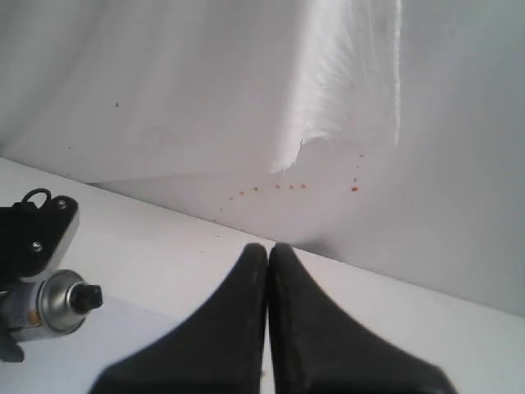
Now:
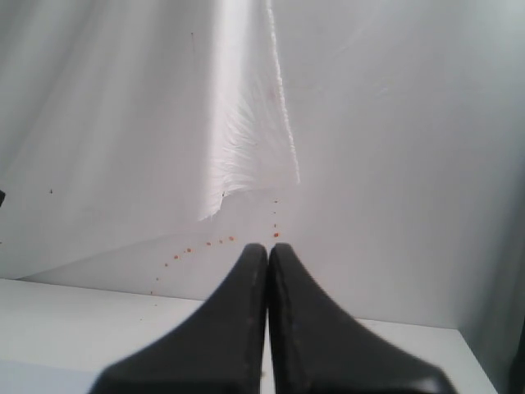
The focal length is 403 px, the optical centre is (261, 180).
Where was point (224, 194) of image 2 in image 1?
[302, 142]
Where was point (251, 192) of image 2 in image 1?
[334, 141]
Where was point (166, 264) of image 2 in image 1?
[231, 198]
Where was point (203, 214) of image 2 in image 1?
[277, 165]
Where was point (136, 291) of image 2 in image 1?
[199, 217]
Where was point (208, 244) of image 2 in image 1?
[277, 187]
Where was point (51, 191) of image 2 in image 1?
[118, 105]
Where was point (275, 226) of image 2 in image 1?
[355, 180]
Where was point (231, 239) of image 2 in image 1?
[303, 186]
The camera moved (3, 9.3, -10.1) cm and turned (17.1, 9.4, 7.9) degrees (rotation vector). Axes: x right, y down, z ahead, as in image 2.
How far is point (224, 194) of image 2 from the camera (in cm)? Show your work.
Match in image 1: (302, 142)
Lens distortion: small
Corrected for the turn = (302, 142) rotated by (-17.1, -9.4, -7.9) degrees = (238, 263)
Parallax in y = 263 - 194 = 69 px
Pixels from centre = 263 - 180 = 83 px
Depth = (focal length × move down - pixels from centre × move ahead) / parallax = (403 × 9.3 - 83 × (-10.1)) / 69 = (3747.9 - (-838.3)) / 69 = 4586.2 / 69 = 66.5 cm
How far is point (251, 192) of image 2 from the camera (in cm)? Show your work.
Match in image 1: (334, 141)
Lens distortion: small
Corrected for the turn = (334, 141) rotated by (-17.1, -9.4, -7.9) degrees = (270, 257)
Parallax in y = 257 - 192 = 65 px
Pixels from centre = 257 - 180 = 77 px
Depth = (focal length × move down - pixels from centre × move ahead) / parallax = (403 × 9.3 - 77 × (-10.1)) / 65 = (3747.9 - (-777.7)) / 65 = 4525.6 / 65 = 69.6 cm
